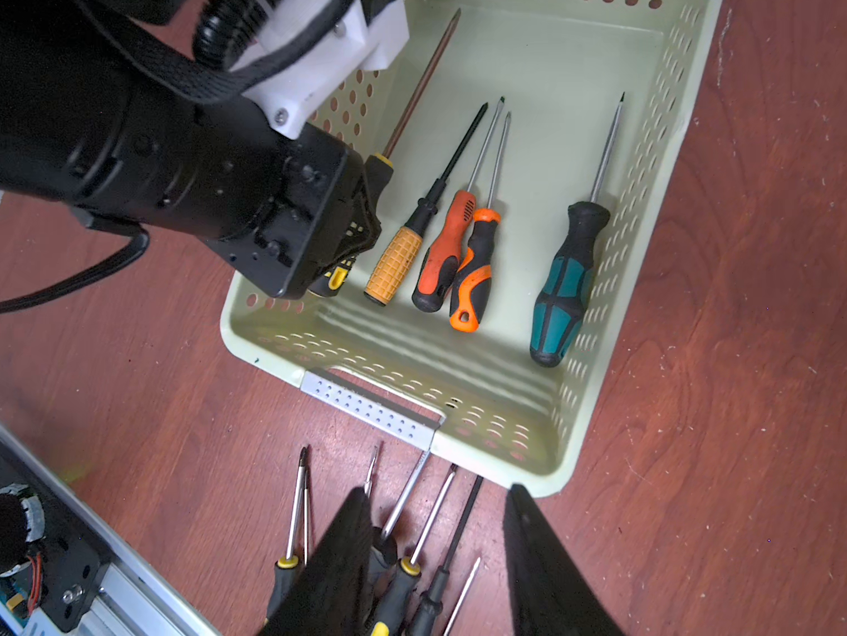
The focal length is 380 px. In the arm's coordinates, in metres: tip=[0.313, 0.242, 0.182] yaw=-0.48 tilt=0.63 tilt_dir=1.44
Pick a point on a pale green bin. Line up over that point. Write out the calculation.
Pale green bin: pixel (557, 52)
Going straight down, the gripper lands at: (495, 403)
Offset right in the image ≈ 0.052 m
Offset up in the image ≈ 0.237 m
Image right, in the arm's axes = (cos(yaw), sin(yaw)) = (cos(-0.48), sin(-0.48)) = (0.887, -0.462)
Image up, in the arm's axes = (-sin(yaw), cos(yaw)) = (0.462, 0.887)
Move = offset right × image right + offset up × image up = 0.052 × (0.887, -0.462) + 0.237 × (0.462, 0.887) = (0.156, 0.186) m
New position = tip + move = (0.313, 0.242) + (0.156, 0.186) = (0.469, 0.428) m
Length of the move = √(0.156² + 0.186²) = 0.243 m
Lined up before moving (within 0.02 m)? 0.243 ≥ 0.02, so no
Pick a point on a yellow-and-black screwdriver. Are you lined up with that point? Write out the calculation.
Yellow-and-black screwdriver: pixel (390, 611)
Going straight down, the gripper lands at: (495, 403)
Offset right in the image ≈ -0.072 m
Offset up in the image ≈ -0.126 m
Image right, in the arm's axes = (cos(yaw), sin(yaw)) = (cos(-0.48), sin(-0.48)) = (0.887, -0.462)
Image up, in the arm's axes = (-sin(yaw), cos(yaw)) = (0.462, 0.887)
Move = offset right × image right + offset up × image up = -0.072 × (0.887, -0.462) + (-0.126) × (0.462, 0.887) = (-0.122, -0.078) m
New position = tip + move = (0.313, 0.242) + (-0.122, -0.078) = (0.191, 0.164) m
Length of the move = √((-0.122)² + (-0.078)²) = 0.145 m
Lined up (within 0.02 m)? 0.145 ≥ 0.02, so no
